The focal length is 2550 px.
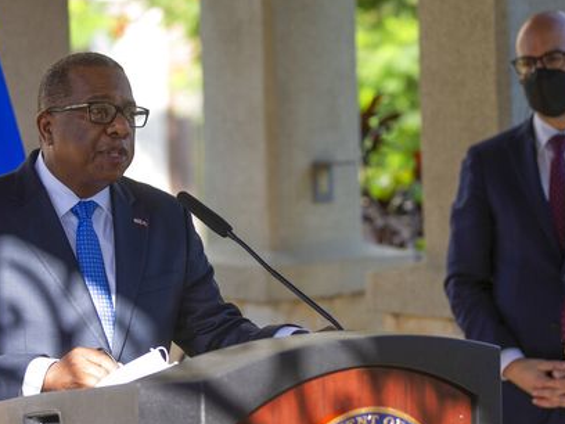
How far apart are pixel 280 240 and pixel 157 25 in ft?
80.5

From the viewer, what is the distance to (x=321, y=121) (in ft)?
50.1

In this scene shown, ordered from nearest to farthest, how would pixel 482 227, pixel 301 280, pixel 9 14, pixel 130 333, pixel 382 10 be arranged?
pixel 130 333 → pixel 482 227 → pixel 9 14 → pixel 301 280 → pixel 382 10

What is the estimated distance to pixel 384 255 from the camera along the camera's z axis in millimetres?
15643

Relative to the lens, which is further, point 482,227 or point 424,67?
point 424,67

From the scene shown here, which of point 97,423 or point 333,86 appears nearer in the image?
point 97,423

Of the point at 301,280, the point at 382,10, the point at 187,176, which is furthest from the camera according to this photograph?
the point at 187,176

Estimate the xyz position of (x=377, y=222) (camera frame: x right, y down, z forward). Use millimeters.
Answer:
(672, 74, 18047)

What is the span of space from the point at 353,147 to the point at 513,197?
727 centimetres

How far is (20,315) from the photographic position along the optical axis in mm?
5981

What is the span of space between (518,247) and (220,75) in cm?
714

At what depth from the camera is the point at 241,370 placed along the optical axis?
4254 mm

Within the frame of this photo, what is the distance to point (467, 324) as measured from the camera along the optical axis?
27.4ft

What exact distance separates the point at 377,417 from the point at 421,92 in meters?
7.17

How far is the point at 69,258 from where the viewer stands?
6.05m

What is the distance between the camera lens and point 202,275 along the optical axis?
652 centimetres

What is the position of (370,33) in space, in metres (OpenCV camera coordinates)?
(1.12, -2.27, 32.52)

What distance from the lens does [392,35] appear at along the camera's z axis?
31923 mm

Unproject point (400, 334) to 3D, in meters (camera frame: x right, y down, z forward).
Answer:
(0.22, 0.22, 4.66)

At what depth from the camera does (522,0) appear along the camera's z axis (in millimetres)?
10909

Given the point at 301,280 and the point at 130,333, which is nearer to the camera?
the point at 130,333

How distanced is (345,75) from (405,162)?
9.99 metres

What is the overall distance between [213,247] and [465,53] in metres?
4.87
